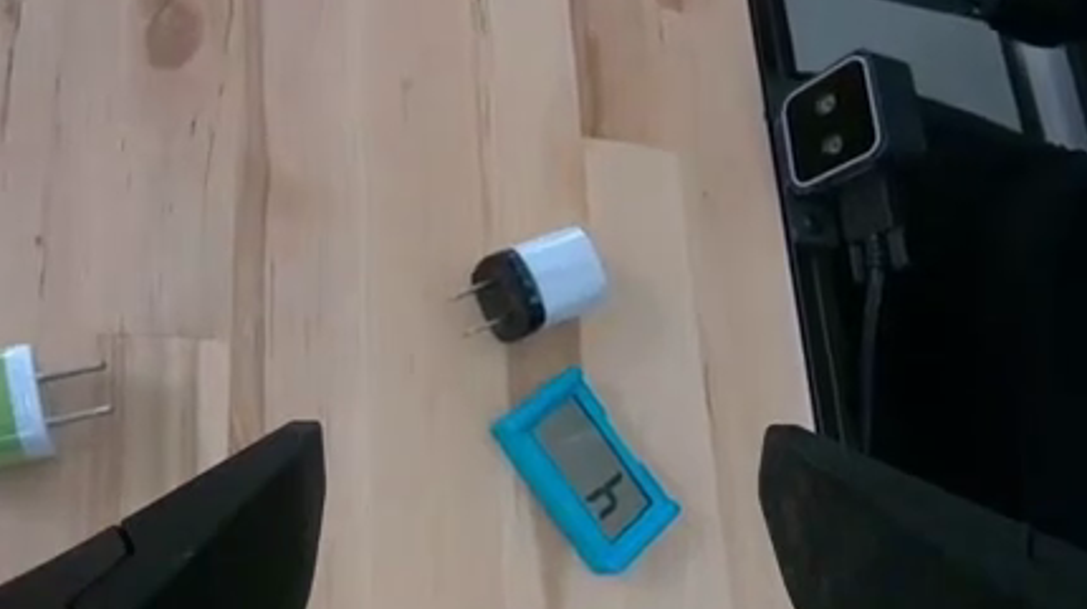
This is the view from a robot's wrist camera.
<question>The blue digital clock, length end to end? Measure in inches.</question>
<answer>2.5 inches</answer>
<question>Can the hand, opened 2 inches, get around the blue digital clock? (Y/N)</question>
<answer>Y</answer>
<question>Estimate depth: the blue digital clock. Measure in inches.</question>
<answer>10.9 inches</answer>
